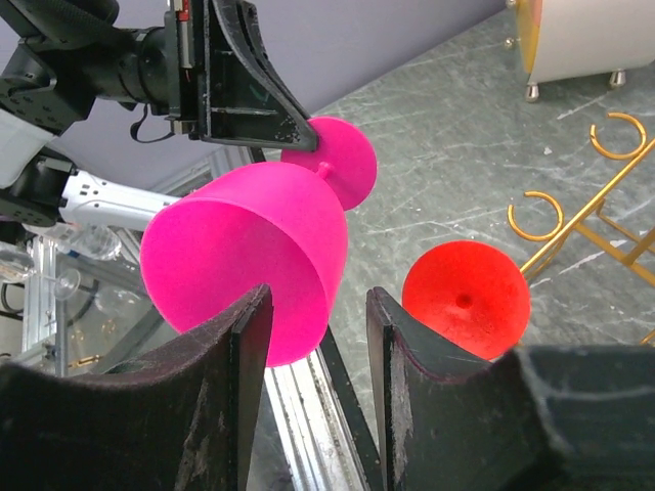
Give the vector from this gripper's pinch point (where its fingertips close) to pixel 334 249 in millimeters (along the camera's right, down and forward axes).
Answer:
(3, -14, 18)

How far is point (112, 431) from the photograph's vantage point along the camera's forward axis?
0.046m

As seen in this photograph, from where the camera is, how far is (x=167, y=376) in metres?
0.066

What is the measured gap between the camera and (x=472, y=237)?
0.613 metres

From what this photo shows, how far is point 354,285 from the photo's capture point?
2.109ft

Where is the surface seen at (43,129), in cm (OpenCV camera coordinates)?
(-26.8, -10.4, 36.6)

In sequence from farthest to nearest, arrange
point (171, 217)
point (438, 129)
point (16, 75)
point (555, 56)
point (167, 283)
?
point (438, 129), point (555, 56), point (16, 75), point (167, 283), point (171, 217)

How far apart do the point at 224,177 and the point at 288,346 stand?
7.8cm

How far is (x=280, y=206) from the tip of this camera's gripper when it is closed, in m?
0.036

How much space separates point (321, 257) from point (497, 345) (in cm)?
13.7

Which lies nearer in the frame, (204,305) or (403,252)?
(204,305)

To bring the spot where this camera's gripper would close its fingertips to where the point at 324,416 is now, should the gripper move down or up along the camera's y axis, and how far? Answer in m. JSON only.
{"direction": "down", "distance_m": 0.232}

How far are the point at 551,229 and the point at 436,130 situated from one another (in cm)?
26.2

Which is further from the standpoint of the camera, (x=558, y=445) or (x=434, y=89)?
(x=434, y=89)

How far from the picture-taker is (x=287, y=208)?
6.16 inches

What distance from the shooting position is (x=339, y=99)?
2.826 feet

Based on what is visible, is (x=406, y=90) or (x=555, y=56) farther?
(x=406, y=90)

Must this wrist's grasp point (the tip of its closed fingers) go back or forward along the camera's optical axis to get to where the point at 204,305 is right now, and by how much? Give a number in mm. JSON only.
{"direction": "forward", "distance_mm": 38}

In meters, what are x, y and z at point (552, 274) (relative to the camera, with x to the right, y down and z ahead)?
(0.302, 0.045, 0.557)

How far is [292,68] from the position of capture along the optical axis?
0.764 meters

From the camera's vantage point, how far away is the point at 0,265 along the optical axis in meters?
0.684

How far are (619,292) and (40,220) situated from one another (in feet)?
2.509

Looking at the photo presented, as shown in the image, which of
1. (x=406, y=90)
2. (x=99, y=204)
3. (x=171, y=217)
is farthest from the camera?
(x=406, y=90)

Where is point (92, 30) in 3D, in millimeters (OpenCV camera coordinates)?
(-168, -147, 276)

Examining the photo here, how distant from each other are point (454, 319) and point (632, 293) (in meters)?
0.416

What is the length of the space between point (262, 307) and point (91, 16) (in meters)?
0.273

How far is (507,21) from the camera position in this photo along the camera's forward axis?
2.515 ft
